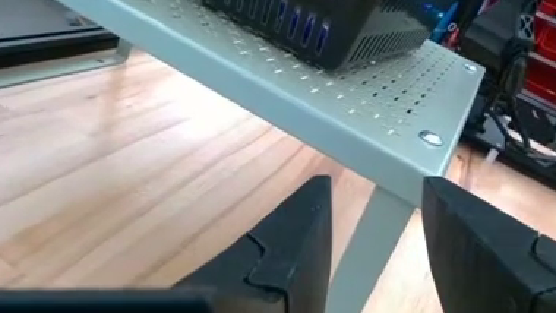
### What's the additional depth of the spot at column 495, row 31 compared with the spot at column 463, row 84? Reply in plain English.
It's 11.9 in farther away.

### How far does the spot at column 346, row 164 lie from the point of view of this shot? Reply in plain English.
6.2 in.

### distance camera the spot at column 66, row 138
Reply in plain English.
Depth: 14.2 in.

